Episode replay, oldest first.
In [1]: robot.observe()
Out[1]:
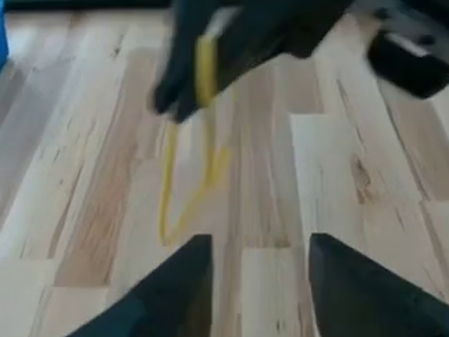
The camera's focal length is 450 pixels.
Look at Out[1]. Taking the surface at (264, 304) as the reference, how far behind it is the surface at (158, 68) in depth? approx. 186 mm
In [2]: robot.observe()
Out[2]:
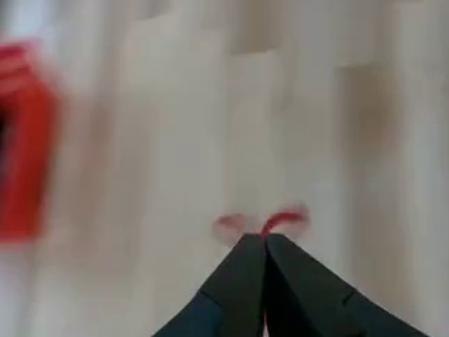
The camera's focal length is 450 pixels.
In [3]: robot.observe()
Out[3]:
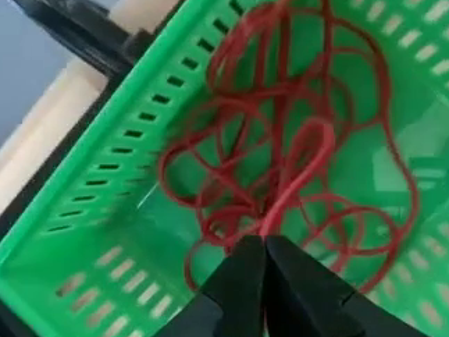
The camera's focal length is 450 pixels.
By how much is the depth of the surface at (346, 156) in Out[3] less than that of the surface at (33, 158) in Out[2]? 172 mm
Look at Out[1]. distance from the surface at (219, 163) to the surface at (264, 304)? approx. 128 mm
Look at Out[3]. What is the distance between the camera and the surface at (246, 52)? approx. 161 mm
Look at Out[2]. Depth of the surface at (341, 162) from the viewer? approx. 301 mm
